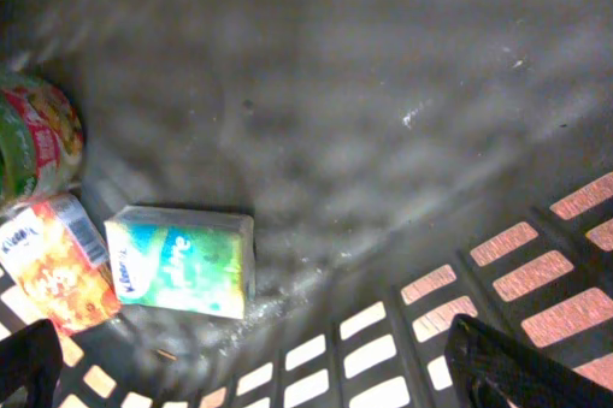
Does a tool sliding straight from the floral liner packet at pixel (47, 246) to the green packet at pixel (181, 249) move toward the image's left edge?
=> no
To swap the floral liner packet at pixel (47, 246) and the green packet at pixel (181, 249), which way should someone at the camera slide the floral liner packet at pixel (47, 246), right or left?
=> right
